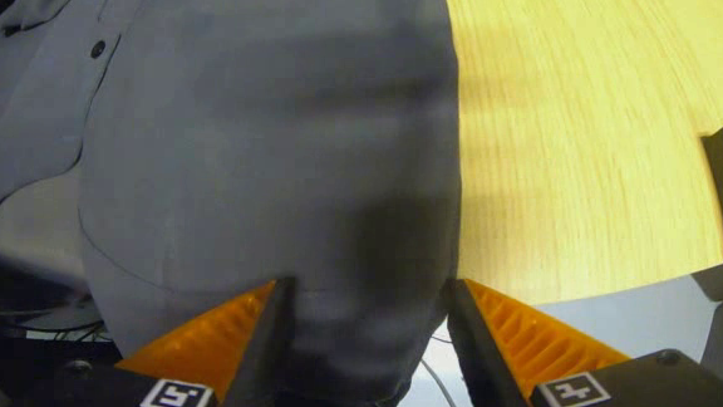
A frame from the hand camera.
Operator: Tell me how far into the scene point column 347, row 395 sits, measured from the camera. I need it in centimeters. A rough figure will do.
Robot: Approximately 15 centimeters.
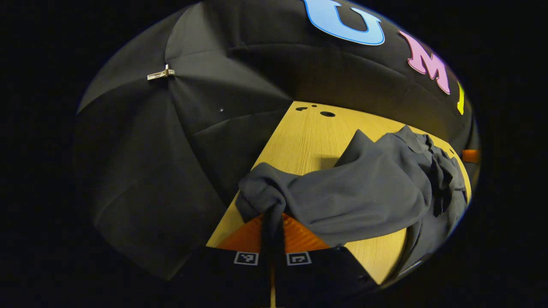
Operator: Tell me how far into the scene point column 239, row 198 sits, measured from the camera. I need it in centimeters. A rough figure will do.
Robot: Approximately 17 centimeters.
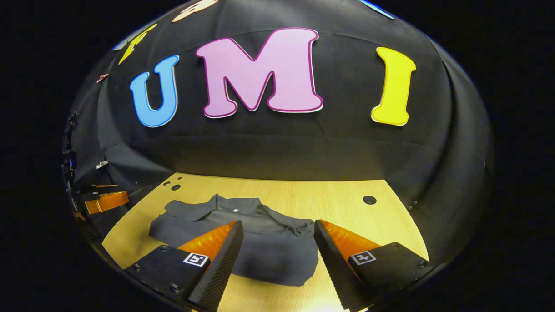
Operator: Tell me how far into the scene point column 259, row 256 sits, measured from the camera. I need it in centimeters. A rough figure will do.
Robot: Approximately 27 centimeters.
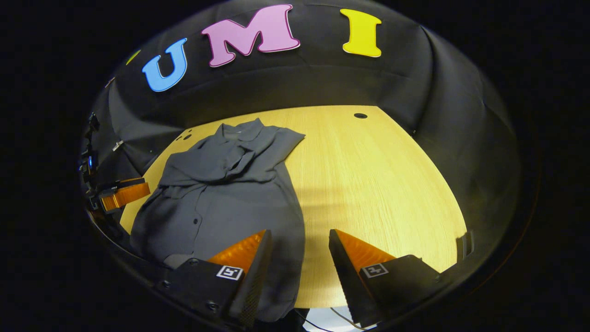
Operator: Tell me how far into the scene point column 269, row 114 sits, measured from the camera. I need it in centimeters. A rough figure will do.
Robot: Approximately 63 centimeters.
